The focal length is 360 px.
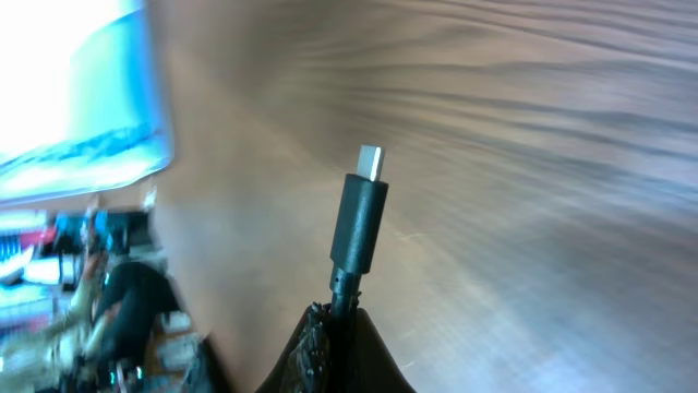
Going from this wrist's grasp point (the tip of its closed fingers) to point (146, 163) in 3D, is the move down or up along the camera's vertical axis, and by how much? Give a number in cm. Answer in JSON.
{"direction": "up", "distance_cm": 4.7}

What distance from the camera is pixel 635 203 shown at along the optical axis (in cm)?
13.1

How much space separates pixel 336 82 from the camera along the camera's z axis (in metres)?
0.262

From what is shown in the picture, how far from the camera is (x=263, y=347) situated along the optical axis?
0.391m

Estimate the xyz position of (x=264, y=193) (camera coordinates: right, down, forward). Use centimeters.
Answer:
(-8.4, -0.1, 36.5)

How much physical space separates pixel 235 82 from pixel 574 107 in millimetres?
352

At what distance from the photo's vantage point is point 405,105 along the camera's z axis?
0.213m

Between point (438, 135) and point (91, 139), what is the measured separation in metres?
0.161

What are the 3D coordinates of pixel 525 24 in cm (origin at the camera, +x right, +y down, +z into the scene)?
(8.0, -7.6, 15.6)

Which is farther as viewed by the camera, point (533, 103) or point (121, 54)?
point (533, 103)

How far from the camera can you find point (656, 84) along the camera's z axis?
124mm

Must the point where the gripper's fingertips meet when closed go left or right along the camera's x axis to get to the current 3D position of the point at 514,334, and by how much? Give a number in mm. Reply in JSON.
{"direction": "right", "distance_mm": 82}

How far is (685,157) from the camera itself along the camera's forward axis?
0.120 metres

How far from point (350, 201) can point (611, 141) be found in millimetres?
117

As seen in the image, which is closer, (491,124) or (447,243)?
(491,124)

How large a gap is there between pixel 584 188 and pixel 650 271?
0.037m

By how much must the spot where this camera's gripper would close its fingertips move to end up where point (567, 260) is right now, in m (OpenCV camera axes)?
(0.095, -0.007, 0.055)

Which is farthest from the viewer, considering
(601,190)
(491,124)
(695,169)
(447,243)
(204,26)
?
(204,26)

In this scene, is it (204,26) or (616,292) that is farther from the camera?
(204,26)

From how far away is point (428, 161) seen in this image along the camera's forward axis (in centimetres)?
20.3

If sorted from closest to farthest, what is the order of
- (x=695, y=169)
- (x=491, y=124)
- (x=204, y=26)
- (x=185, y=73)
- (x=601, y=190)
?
(x=695, y=169) → (x=601, y=190) → (x=491, y=124) → (x=204, y=26) → (x=185, y=73)

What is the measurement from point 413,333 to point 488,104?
0.464ft

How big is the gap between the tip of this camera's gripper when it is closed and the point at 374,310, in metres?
0.160

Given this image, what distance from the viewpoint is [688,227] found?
121 millimetres

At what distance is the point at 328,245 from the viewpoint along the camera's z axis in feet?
0.927

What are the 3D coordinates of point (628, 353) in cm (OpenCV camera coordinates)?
(11.0, 6.1, 13.6)

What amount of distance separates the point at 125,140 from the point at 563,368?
20.4 cm
